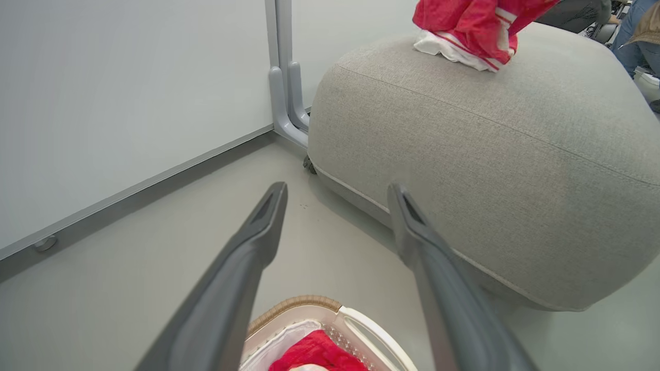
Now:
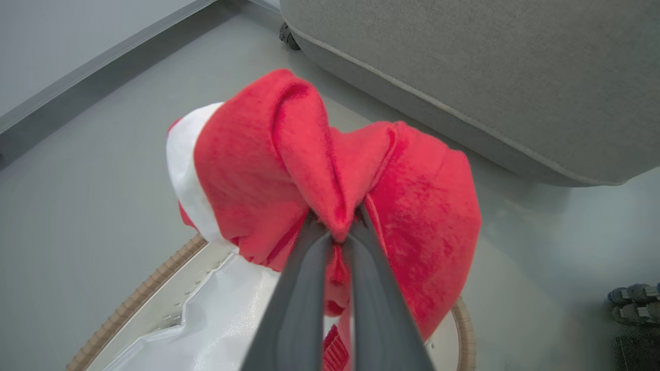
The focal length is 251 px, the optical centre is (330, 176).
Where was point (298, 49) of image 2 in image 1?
[315, 174]
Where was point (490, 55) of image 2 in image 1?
[457, 207]
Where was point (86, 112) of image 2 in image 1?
[139, 209]
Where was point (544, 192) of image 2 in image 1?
[528, 316]
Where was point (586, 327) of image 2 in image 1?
out of view
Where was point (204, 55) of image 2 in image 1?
[242, 172]
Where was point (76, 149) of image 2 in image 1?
[123, 240]
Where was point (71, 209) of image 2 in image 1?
[106, 295]
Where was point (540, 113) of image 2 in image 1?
[500, 251]
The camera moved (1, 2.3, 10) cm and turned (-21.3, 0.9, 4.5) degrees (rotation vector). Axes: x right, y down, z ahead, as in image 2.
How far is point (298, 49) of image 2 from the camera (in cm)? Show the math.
In image 1: (315, 174)
Lens distortion: small
Corrected for the turn = (315, 174) rotated by (21.3, -0.9, -4.5) degrees = (306, 77)
Shift in y = 77 - 49 = 28 px
Pixels from centre = 77 - 176 = -99 px
Depth = (focal length * move down - pixels from centre * move ahead) / shift = (251 * 2.3 - (-99) * 10) / 28 = (577.3 - (-990)) / 28 = 1567.3 / 28 = 56.0 cm
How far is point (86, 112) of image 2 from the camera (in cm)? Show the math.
In image 1: (139, 209)
Lens distortion: too large to triangulate
Estimated depth ~ 44.9 cm
